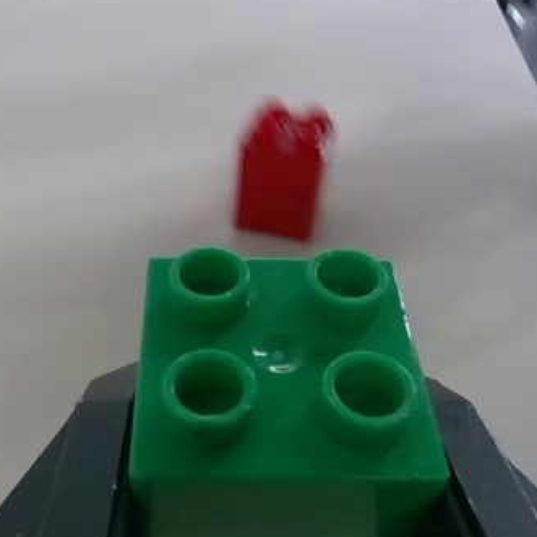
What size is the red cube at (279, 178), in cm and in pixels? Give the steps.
Physical size ≈ 4.5 cm
Edges: (270, 234), (291, 114)
Size in pixels = √((291 - 270)² + (234 - 114)²) = 122 px
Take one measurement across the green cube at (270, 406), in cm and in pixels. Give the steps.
Physical size ≈ 3.3 cm
Edges: (136, 396), (434, 419)
Size in pixels = √((434 - 136)² + (419 - 396)²) = 299 px
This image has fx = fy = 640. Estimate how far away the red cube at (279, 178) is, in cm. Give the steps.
Distance = focal length × physical size / size in pixels = 640 × 4.5 / 122 = 23.6 cm
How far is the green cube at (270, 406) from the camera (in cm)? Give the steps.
Distance = focal length × physical size / size in pixels = 640 × 3.3 / 299 = 7.1 cm
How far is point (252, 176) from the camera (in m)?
0.24
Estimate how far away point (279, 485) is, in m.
0.07
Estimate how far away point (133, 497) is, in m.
0.07
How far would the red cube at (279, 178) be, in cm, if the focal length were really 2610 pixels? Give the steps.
Distance = focal length × physical size / size in pixels = 2610 × 4.5 / 122 = 96.3 cm
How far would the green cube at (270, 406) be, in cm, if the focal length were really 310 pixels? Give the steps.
Distance = focal length × physical size / size in pixels = 310 × 3.3 / 299 = 3.4 cm
